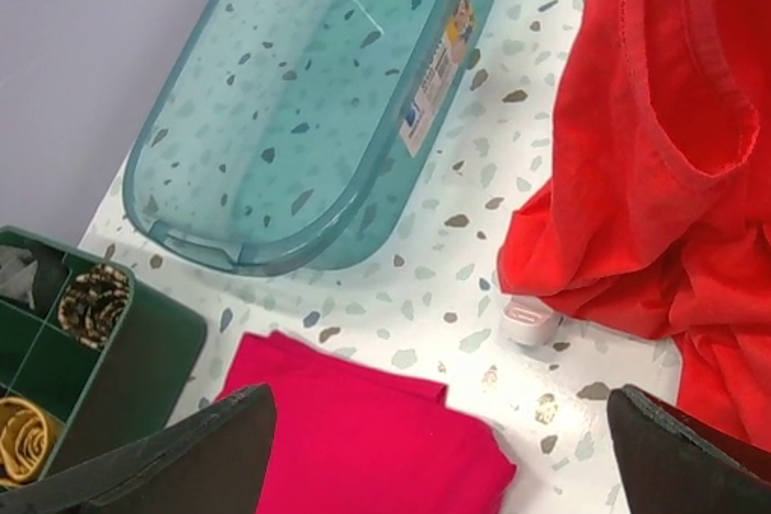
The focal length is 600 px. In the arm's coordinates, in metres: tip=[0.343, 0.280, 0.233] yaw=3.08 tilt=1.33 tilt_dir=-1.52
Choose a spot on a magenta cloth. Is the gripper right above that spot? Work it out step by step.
Magenta cloth: pixel (387, 484)
Going straight down, the gripper lands at: (606, 508)
Error right in the image ≈ -0.130 m
Error up in the image ≈ 0.019 m
Image right, in the arm's axes = (cos(yaw), sin(yaw)) = (cos(3.08), sin(3.08)) = (-0.998, 0.062)
Image up, in the arm's axes = (-sin(yaw), cos(yaw)) = (-0.062, -0.998)
Move = error right · image right + error up · image up = -0.130 · (-0.998, 0.062) + 0.019 · (-0.062, -0.998) = (0.129, -0.027) m
Target = tip + move = (0.343, 0.280) + (0.129, -0.027) = (0.472, 0.253) m
Distance to move = √(0.129² + (-0.027)²) = 0.132 m
Lined up (within 0.02 m)? 0.132 ≥ 0.02, so no
